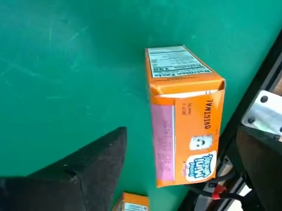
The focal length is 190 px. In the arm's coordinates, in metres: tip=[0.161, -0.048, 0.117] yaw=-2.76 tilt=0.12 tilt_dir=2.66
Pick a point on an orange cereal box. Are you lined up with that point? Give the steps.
Orange cereal box: pixel (184, 117)
Spot straight below the gripper: (187, 136)
Gap right in the picture ≈ -0.003 m
Gap up in the picture ≈ 0.014 m
Picture right, in the arm's axes = (cos(yaw), sin(yaw)) = (cos(-2.76), sin(-2.76)) = (-0.928, -0.372)
Picture up, in the arm's axes = (-sin(yaw), cos(yaw)) = (0.372, -0.928)
Move = gap right · picture right + gap up · picture up = -0.003 · (-0.928, -0.372) + 0.014 · (0.372, -0.928) = (0.008, -0.012) m
New position = tip + move = (0.161, -0.048) + (0.008, -0.012) = (0.169, -0.060) m
Length of the move = √(0.008² + (-0.012)²) = 0.014 m
Lined up (within 0.02 m)? 0.014 < 0.02, so yes
